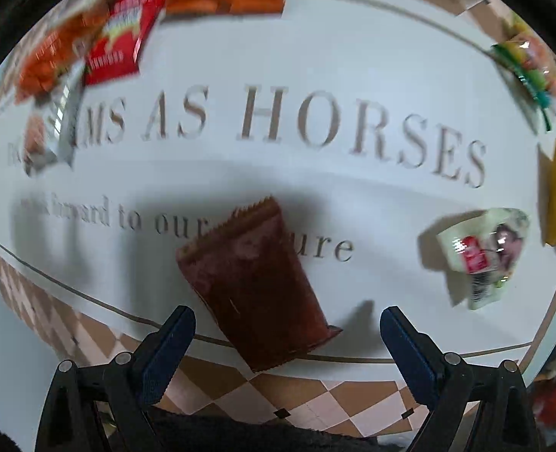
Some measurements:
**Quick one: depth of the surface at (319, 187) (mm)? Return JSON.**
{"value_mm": 116}

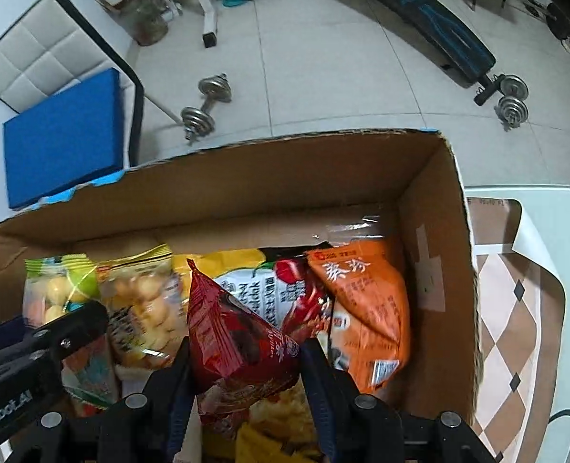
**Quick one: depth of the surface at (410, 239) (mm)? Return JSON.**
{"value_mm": 191}

